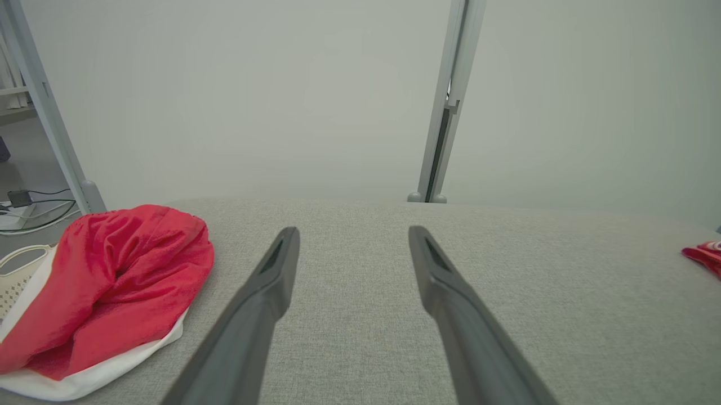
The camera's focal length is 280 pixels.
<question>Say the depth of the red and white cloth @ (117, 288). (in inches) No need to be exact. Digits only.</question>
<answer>9</answer>
